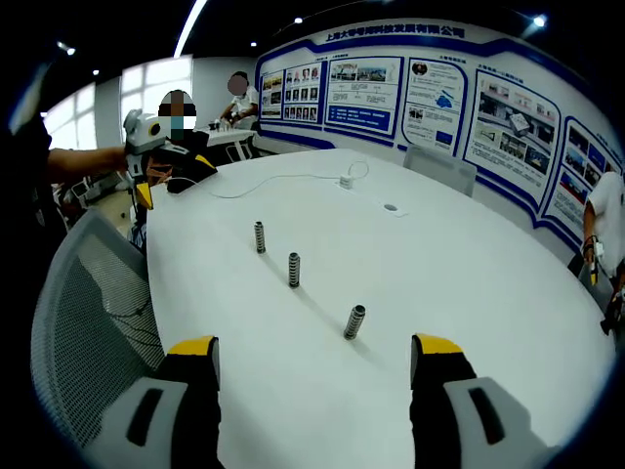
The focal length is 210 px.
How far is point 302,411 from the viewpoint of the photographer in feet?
0.517

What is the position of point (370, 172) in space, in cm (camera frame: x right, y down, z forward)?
(23.7, -30.2, 83.8)

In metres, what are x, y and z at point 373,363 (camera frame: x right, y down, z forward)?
(0.068, 0.145, 0.208)

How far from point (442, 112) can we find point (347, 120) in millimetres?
1329

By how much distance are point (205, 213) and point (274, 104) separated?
405.0 cm

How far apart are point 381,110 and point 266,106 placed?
286.3 cm

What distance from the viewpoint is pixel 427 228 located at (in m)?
0.482

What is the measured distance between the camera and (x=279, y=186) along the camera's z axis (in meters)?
0.626

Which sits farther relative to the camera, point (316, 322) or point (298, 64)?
point (298, 64)

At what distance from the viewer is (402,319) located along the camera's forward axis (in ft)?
0.859

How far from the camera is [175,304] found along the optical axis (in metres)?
0.245

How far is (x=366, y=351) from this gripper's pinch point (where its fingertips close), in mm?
133

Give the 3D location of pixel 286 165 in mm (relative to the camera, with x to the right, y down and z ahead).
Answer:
(-125, -324, 827)

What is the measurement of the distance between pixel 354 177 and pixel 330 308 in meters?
0.605

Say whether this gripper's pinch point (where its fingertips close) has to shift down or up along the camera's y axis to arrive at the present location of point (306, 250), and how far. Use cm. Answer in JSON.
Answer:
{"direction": "up", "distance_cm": 4.6}

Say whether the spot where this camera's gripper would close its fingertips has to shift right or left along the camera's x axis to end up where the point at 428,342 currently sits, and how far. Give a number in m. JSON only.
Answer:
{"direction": "right", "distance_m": 0.057}

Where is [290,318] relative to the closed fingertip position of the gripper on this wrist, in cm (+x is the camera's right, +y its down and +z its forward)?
(-3.8, 3.8, 13.1)

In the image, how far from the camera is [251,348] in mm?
214

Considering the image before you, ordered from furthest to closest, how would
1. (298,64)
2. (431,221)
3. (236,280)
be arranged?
(298,64) > (431,221) > (236,280)

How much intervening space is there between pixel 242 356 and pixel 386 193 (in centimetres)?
61.9

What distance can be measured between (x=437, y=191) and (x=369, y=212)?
47.1 centimetres

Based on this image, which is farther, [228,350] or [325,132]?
[325,132]

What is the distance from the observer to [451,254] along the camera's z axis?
0.397m

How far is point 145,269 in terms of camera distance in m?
0.318

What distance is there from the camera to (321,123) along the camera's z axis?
279.5cm

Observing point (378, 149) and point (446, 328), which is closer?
point (446, 328)

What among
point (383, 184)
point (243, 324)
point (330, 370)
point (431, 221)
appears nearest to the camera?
point (330, 370)
